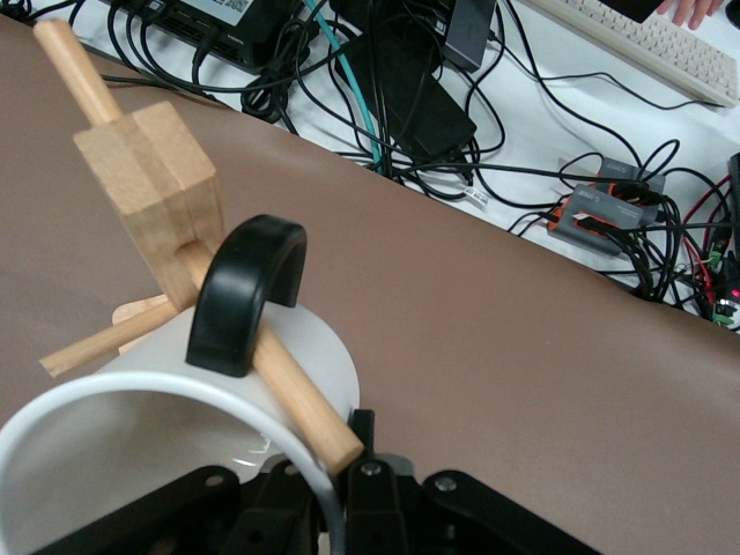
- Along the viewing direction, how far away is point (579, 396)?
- around 497 mm
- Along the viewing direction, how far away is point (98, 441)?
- around 150 mm
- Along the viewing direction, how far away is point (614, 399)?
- around 506 mm
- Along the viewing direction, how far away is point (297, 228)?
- around 129 mm
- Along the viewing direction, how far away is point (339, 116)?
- around 518 mm
